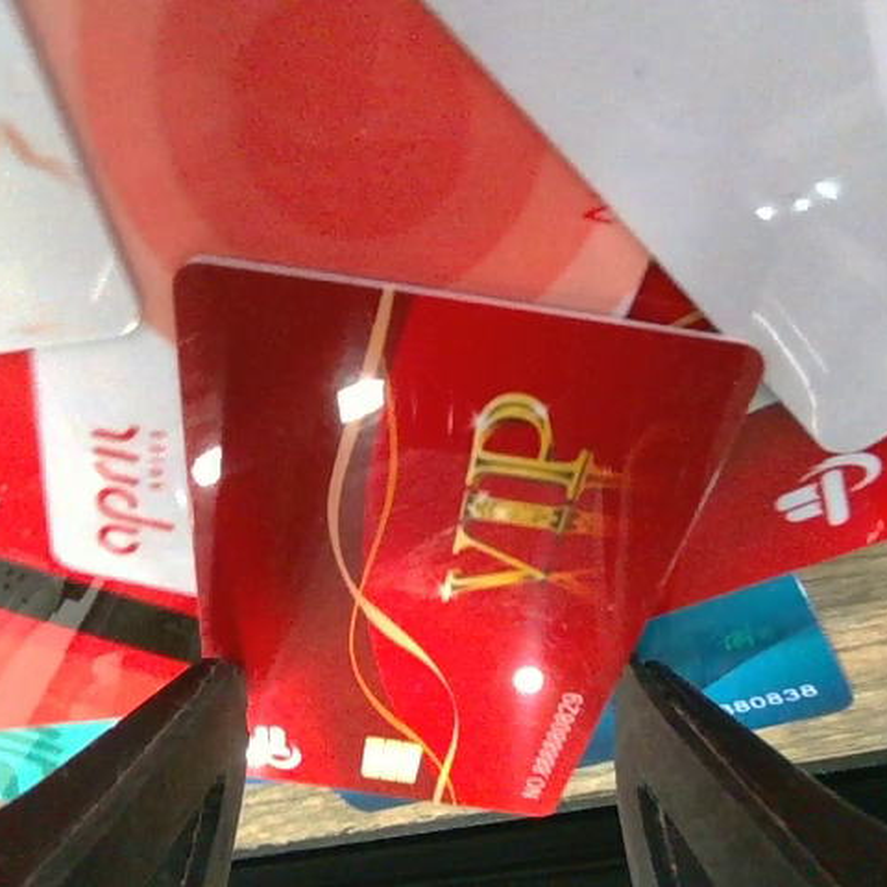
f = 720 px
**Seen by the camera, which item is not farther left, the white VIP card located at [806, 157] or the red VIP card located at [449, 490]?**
the white VIP card

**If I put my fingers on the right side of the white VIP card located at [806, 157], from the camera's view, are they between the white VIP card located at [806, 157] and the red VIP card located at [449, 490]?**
no

